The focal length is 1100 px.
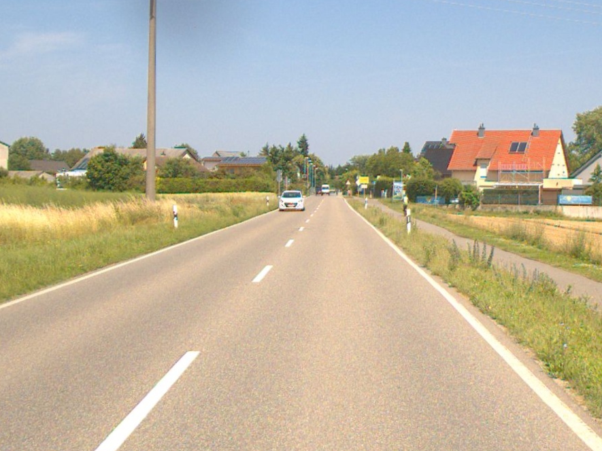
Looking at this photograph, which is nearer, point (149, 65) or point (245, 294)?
point (245, 294)

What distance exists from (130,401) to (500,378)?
317cm

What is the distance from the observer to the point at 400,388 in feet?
28.7

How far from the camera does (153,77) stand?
148 ft

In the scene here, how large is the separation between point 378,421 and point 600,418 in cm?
159

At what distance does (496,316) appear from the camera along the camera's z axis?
13.8 meters

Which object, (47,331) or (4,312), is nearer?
(47,331)

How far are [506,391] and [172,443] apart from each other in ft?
10.1

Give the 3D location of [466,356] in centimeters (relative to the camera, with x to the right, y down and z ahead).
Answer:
(159, 120, 1048)

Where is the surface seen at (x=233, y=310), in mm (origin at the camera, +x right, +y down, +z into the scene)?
(-850, 1025, 14086)

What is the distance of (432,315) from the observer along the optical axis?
46.3ft

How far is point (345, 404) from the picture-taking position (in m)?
7.94

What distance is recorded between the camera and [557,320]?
12489mm

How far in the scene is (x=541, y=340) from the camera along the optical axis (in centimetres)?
1117

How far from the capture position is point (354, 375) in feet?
30.5

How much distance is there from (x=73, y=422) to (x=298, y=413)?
1.52 metres

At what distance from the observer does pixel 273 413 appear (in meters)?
7.73

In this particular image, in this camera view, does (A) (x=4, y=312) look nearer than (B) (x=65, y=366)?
No

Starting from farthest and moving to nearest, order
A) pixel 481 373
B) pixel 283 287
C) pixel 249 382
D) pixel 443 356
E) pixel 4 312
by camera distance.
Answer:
pixel 283 287, pixel 4 312, pixel 443 356, pixel 481 373, pixel 249 382

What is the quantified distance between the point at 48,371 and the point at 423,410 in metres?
3.39

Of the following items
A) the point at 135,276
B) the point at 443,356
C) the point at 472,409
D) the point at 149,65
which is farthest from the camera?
the point at 149,65

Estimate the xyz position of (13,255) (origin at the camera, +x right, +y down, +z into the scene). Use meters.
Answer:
(-5.87, 0.59, 22.96)

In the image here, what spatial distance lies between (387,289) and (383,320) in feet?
13.8
